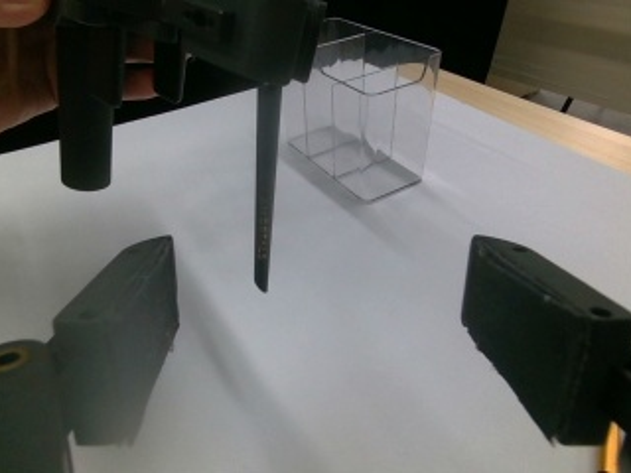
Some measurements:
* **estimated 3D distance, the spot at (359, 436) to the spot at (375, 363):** 0.039 m
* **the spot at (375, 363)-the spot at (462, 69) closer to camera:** the spot at (375, 363)
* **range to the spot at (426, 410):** 0.202 m
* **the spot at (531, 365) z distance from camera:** 0.082 m
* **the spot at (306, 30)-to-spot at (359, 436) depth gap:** 0.076 m
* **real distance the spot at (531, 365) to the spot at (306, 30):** 0.098 m
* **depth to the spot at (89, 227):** 0.321 m
